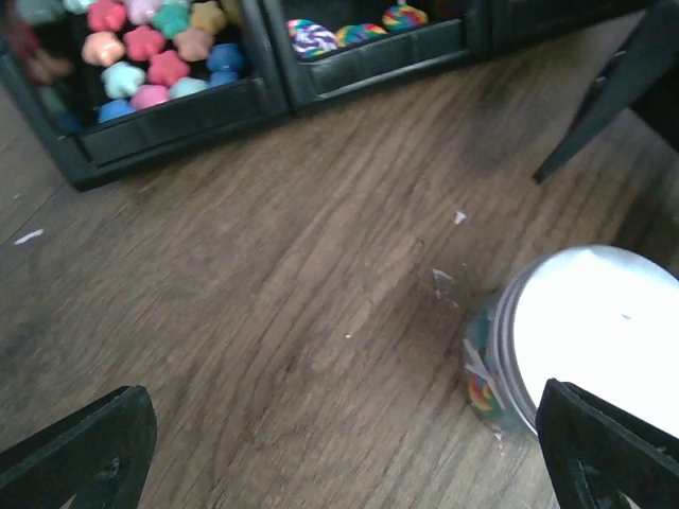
<question>to get to the black plastic compartment tray located at x=395, y=55, which way does the gripper go and how far on each axis</question>
<answer>2.8 cm to the right; 7.7 cm up; 18.4 cm forward</answer>
<question>Give the horizontal offset in the image from the fingertips to the white lid.</question>
<answer>9.3 cm to the right</answer>
<question>What's the remaining forward stroke to the white lid?</question>
<answer>around 5.5 cm</answer>
